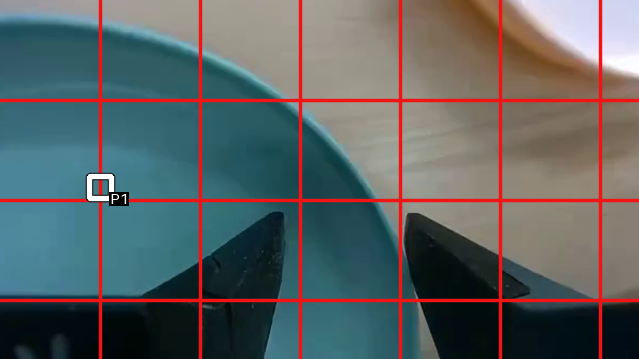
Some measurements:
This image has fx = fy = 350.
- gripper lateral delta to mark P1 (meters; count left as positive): 0.07
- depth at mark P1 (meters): 0.10
